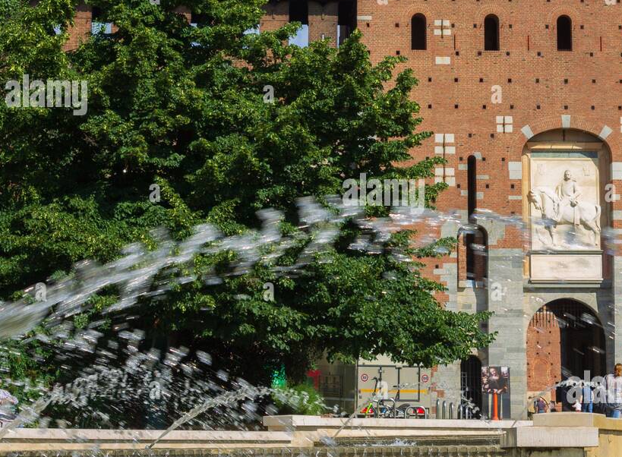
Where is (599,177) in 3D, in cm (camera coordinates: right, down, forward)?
(741, -132, 3686)

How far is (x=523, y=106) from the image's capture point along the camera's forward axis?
36713 mm

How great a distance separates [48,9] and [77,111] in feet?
8.16

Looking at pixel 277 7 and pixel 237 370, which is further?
pixel 277 7

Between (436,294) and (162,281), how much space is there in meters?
12.5

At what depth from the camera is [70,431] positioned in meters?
18.3

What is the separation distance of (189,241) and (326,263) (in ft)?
7.89

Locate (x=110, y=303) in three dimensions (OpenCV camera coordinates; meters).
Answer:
(-3.33, 1.25, 24.27)

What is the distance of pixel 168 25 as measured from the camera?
27720 mm

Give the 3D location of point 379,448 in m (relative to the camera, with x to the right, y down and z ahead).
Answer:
(0.76, 2.45, 16.11)

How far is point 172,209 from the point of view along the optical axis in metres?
25.3

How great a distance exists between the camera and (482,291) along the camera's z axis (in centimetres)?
3639

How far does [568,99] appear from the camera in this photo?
36.8m

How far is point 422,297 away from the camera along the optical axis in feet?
90.0

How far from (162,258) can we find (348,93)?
5.14 m

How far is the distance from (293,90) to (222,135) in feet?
6.87

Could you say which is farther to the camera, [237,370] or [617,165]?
[617,165]

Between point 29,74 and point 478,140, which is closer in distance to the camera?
point 29,74

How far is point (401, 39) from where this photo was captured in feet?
121

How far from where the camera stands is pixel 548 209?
36742mm

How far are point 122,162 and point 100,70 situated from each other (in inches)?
67.2
